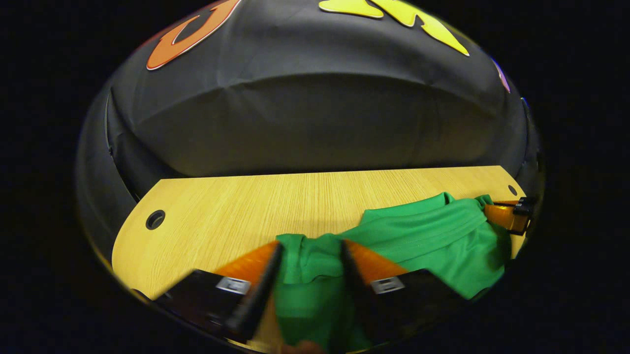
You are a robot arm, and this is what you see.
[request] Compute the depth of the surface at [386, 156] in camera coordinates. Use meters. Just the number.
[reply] 0.247
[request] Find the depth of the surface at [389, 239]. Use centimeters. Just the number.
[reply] 14.1
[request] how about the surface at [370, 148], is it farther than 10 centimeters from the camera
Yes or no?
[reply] Yes.
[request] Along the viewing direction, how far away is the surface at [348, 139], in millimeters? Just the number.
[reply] 233
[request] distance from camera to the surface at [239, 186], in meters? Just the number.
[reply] 0.238
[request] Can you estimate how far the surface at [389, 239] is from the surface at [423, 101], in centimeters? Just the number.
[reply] 23.6
